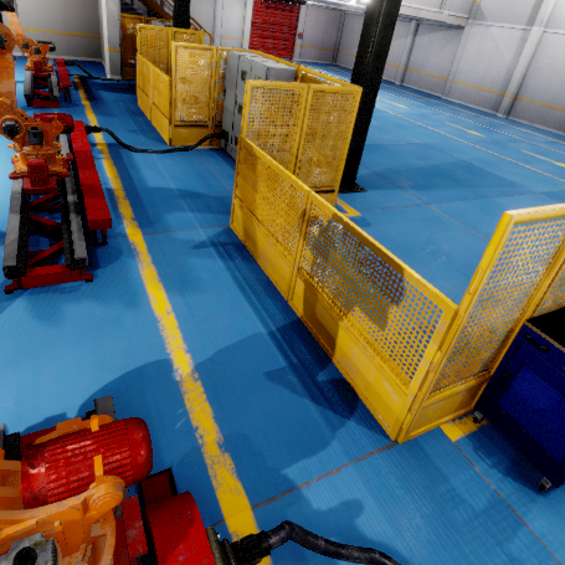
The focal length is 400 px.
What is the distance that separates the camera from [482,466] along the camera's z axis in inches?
144

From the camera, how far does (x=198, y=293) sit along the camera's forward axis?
4882 millimetres

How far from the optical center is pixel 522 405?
3.55 metres

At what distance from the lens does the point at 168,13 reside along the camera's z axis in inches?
848

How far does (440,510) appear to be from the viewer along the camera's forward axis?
328 centimetres

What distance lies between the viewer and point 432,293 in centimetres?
296

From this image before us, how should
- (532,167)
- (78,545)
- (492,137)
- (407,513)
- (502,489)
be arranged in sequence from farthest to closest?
(492,137), (532,167), (502,489), (407,513), (78,545)

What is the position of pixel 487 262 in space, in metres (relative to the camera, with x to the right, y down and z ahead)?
(1.31, -0.14, 2.58)

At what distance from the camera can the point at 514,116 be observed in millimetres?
19541

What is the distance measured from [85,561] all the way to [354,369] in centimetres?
264

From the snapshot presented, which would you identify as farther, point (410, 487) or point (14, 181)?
point (14, 181)

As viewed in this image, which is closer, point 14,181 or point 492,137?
point 14,181

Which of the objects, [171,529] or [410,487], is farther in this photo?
[410,487]

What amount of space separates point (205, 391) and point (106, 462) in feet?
6.17

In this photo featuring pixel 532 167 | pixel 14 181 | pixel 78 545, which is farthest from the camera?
pixel 532 167

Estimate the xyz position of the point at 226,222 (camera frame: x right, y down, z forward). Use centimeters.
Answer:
(-92, -101, 643)

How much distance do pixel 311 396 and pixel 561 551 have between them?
2.10 meters

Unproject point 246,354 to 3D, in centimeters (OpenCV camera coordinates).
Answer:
(-38, 72, 422)

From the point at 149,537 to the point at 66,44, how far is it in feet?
65.1

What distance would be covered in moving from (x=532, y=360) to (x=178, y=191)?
5899 mm

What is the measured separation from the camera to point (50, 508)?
1790 millimetres

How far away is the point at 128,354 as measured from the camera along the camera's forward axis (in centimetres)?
398

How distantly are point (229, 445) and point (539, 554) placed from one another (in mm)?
2384
